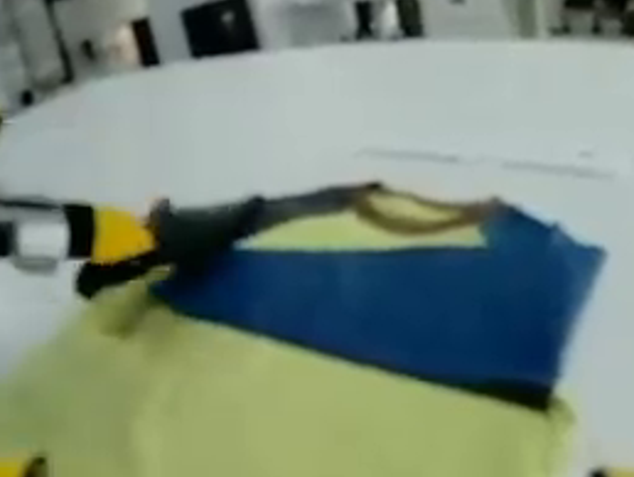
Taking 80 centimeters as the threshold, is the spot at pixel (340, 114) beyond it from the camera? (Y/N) N
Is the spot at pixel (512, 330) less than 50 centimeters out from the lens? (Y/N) Y
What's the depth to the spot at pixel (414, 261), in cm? 34.6
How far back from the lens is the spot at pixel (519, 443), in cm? 21.6
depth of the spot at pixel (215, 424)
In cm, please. 27.4
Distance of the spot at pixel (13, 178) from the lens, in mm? 769
